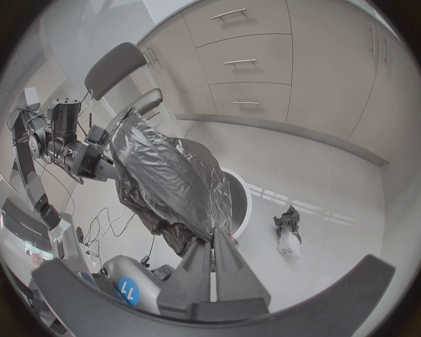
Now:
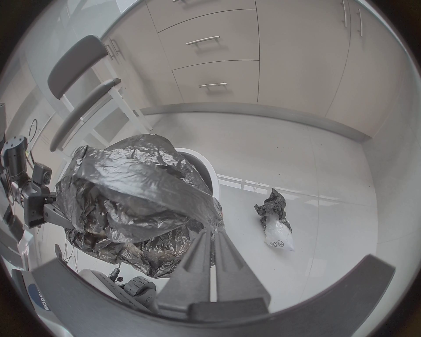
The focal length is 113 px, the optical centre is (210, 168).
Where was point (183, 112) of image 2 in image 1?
[214, 121]
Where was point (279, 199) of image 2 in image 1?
[295, 215]
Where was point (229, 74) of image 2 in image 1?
[262, 94]
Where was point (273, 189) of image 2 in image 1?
[290, 206]
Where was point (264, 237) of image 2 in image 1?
[277, 244]
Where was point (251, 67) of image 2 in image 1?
[283, 91]
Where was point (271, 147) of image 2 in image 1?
[294, 166]
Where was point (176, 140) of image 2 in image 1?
[209, 149]
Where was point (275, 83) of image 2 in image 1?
[304, 106]
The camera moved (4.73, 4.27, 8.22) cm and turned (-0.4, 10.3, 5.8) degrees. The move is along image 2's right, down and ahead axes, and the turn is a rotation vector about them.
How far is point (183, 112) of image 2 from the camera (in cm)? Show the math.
Match in image 1: (214, 121)
Lens distortion: too large to triangulate
Estimated depth ≈ 81.6 cm
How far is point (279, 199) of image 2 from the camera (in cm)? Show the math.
Match in image 1: (295, 215)
Lens distortion: too large to triangulate
Estimated depth ≈ 30.4 cm
